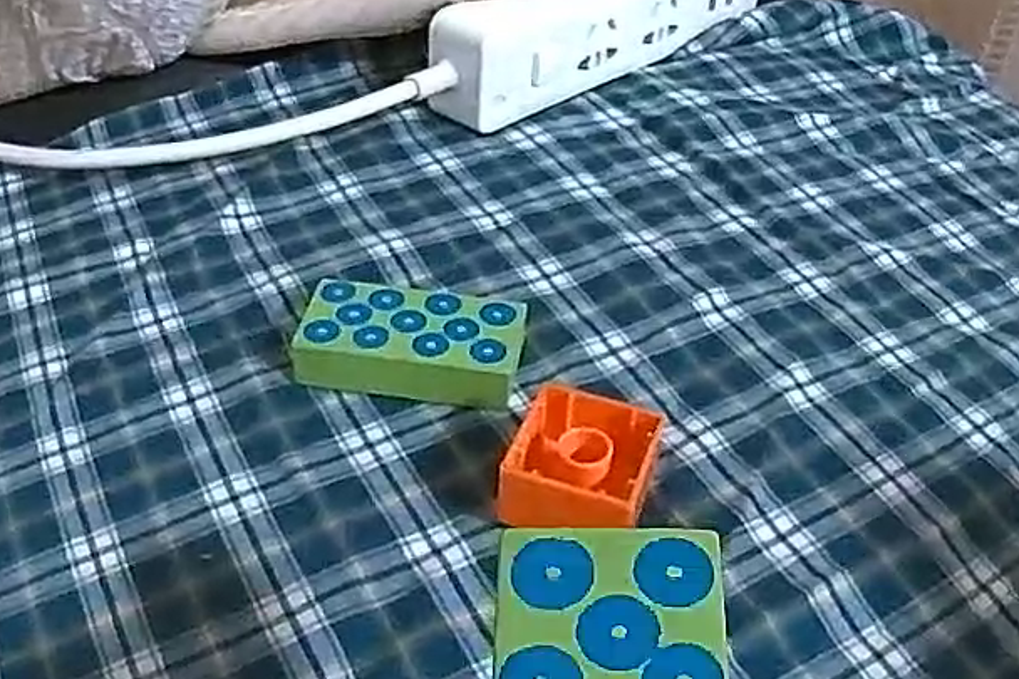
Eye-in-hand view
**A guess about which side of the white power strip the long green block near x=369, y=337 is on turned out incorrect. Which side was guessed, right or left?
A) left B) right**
B) right

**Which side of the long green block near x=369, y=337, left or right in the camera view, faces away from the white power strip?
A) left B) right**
A) left

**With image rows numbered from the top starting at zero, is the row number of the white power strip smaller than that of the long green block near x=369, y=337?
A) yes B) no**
A) yes

